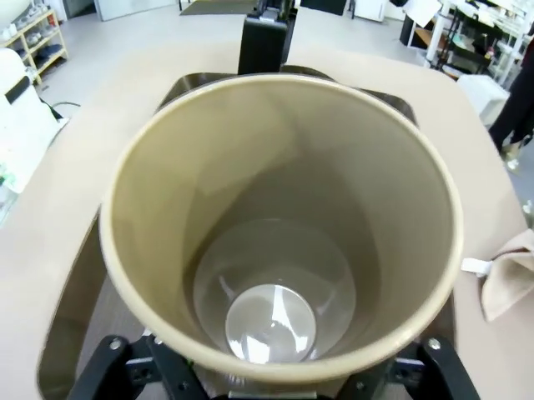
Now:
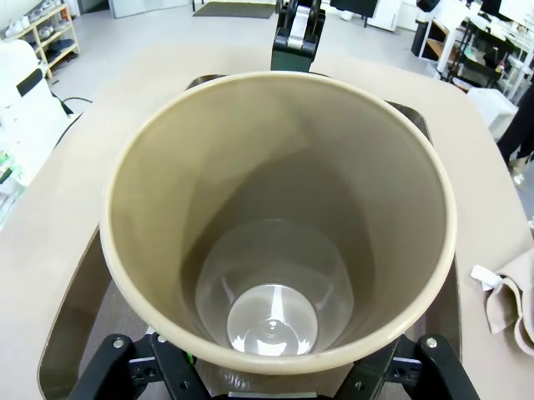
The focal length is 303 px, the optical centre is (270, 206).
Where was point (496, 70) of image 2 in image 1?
[486, 56]
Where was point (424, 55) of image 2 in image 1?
[413, 44]
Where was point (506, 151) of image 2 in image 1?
[499, 137]
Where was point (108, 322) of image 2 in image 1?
[103, 323]
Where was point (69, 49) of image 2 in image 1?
[58, 54]
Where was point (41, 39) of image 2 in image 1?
[29, 46]
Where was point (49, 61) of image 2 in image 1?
[38, 67]
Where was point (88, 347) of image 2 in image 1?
[85, 349]
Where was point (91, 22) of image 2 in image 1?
[78, 26]
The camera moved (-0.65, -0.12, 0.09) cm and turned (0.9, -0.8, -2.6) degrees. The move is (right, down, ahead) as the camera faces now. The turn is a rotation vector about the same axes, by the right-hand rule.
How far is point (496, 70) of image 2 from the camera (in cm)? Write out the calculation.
Same point in image 1: (486, 56)
Lens distortion: too large to triangulate
Estimated depth ≈ 170.1 cm
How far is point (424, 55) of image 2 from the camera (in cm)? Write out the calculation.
Same point in image 1: (413, 44)
Lens distortion: too large to triangulate
Estimated depth ≈ 251.7 cm
